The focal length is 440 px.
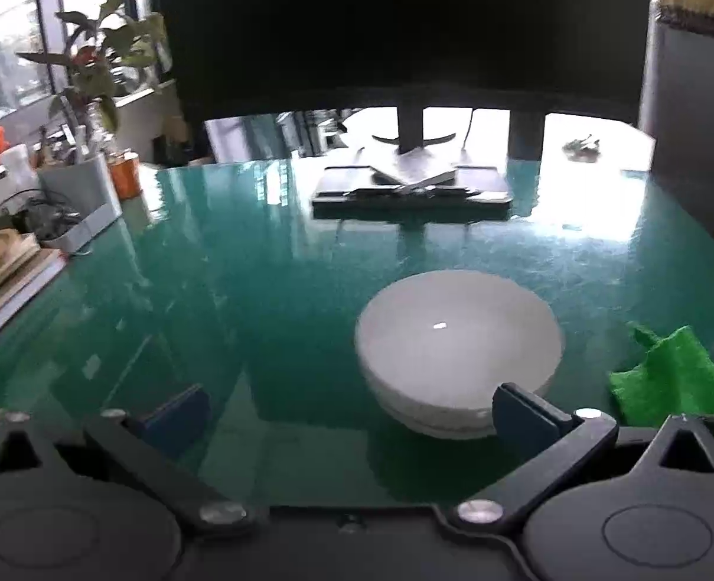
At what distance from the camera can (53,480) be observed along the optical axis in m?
0.057

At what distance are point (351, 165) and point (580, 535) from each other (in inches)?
20.57

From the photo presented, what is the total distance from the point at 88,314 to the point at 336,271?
231mm

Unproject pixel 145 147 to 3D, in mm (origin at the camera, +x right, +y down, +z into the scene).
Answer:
(-913, -614, 1675)

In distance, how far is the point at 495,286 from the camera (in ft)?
0.822

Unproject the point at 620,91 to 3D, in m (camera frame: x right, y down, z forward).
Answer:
(0.281, -0.209, 0.370)

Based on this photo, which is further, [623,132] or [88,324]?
[623,132]

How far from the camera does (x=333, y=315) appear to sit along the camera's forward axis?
12.80 inches

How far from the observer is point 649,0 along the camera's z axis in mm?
297

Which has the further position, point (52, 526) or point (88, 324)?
point (88, 324)

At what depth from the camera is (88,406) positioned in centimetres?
25.9

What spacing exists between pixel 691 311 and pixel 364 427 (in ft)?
0.937

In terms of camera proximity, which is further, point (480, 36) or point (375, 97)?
point (375, 97)

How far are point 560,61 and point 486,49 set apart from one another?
7.9 cm

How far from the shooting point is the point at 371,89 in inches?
16.66

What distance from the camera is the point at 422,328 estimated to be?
23.5 centimetres

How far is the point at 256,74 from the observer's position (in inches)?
16.60

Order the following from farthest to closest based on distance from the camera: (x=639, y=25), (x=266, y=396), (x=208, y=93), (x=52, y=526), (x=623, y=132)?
(x=623, y=132), (x=208, y=93), (x=639, y=25), (x=266, y=396), (x=52, y=526)

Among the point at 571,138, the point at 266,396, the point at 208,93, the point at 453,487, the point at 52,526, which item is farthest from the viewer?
the point at 571,138

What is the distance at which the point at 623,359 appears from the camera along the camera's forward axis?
26.1 centimetres

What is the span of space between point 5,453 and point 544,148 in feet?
2.583

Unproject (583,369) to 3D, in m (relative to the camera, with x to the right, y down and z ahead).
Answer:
(0.148, 0.052, 0.259)

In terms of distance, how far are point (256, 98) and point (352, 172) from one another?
5.80 inches
